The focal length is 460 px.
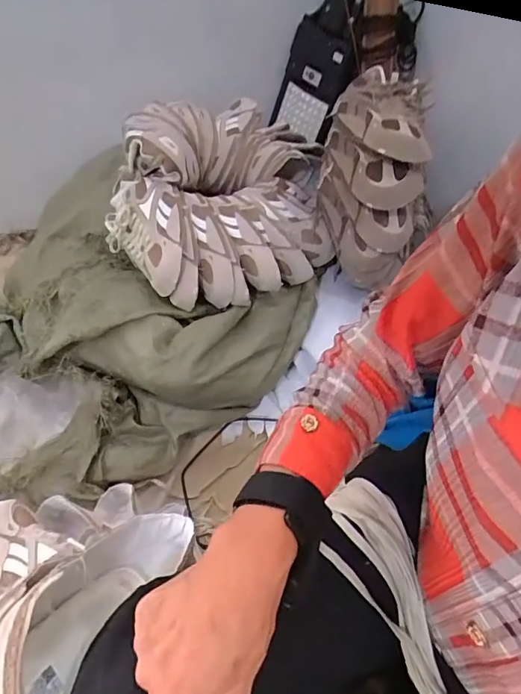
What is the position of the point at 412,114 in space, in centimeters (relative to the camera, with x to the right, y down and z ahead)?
(25.0, -38.3, 75.9)

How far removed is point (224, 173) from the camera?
0.962m

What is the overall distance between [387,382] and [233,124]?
813mm

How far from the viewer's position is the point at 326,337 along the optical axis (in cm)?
95.7

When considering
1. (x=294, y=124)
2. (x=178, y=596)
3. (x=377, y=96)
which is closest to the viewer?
(x=178, y=596)

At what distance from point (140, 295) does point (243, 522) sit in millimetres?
605

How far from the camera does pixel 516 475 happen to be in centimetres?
21.1

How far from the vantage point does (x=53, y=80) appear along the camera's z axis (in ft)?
2.261

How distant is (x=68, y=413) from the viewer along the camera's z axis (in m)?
0.880

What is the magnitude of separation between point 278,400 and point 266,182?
45.8 centimetres

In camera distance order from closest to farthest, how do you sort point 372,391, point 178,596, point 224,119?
point 178,596, point 372,391, point 224,119

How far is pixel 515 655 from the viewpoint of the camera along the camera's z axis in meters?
0.232

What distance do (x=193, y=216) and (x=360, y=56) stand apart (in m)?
0.696

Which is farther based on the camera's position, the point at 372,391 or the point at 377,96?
the point at 377,96

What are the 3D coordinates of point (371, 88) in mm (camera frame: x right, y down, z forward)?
(189, -441, 786)

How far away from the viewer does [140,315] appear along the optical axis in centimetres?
79.4

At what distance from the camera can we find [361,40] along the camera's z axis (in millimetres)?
1124

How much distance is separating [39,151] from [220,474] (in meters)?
0.799

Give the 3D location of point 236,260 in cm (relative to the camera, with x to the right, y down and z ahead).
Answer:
(-4.2, -15.5, 82.3)

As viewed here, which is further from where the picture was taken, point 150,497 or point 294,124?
point 294,124

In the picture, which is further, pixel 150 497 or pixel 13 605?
pixel 150 497

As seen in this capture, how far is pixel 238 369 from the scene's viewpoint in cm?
79.9

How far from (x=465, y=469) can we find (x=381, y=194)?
1.951 feet
